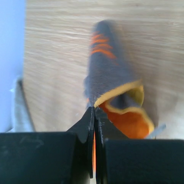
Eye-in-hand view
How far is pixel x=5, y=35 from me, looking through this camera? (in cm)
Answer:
50.8 cm
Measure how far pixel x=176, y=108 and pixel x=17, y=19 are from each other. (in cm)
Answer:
54.9 cm
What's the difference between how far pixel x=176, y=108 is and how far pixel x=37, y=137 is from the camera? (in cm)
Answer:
19.8 cm
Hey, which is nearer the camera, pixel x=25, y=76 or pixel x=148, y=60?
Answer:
pixel x=148, y=60
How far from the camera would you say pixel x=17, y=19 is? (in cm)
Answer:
51.2 cm
